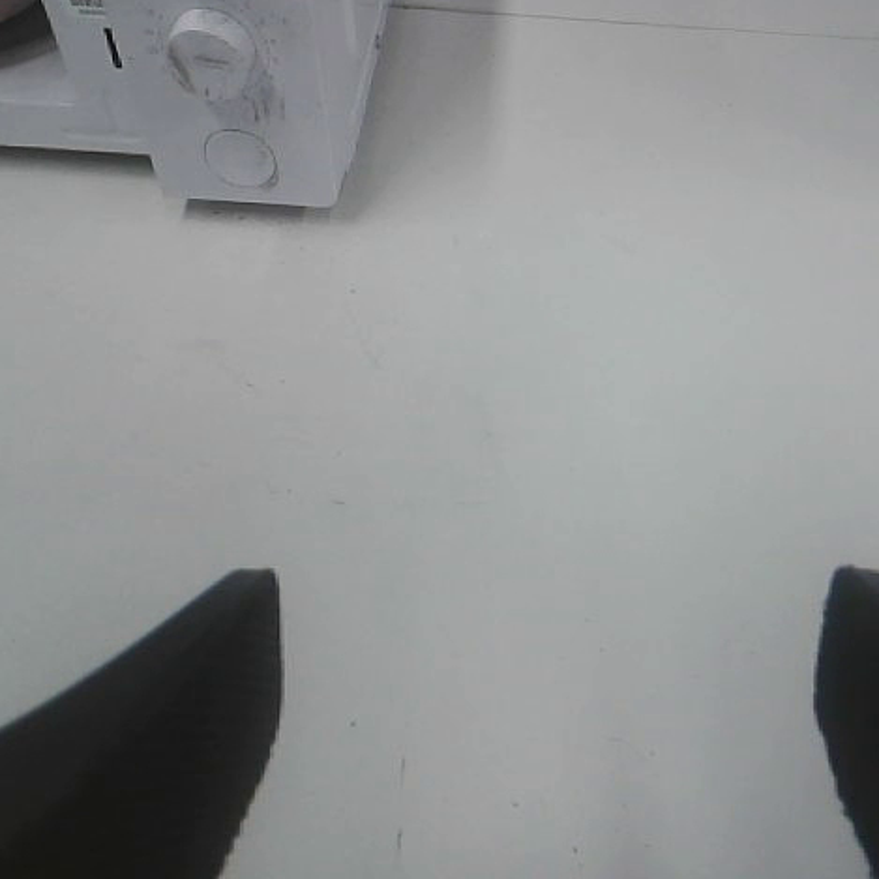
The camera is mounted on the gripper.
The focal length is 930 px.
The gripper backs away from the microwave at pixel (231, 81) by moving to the right.
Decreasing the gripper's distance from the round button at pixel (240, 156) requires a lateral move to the left.
